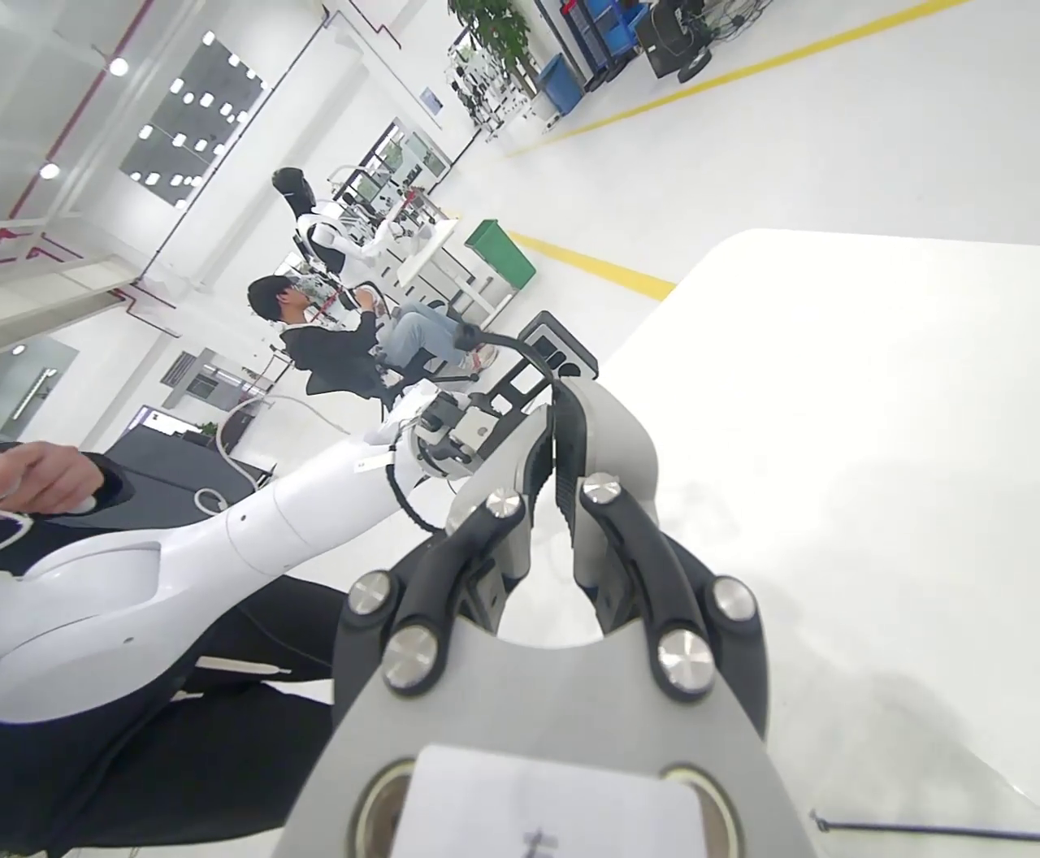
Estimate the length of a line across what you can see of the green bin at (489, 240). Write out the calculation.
Real size ≈ 48.4 cm
Opposite edges: (476, 229), (531, 277)
Size in the image = sqrt((531 - 476)^2 + (277 - 229)^2) = 73 px
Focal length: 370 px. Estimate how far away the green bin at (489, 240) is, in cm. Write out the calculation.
Depth = focal length * real size / size in the image = 370 * 48.4 / 73 = 245.3 cm
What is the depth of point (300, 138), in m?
5.17
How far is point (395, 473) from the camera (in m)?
0.31
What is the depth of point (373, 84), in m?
5.27
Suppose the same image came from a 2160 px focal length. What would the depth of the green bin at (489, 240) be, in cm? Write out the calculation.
Depth = focal length * real size / size in the image = 2160 * 48.4 / 73 = 1432.1 cm
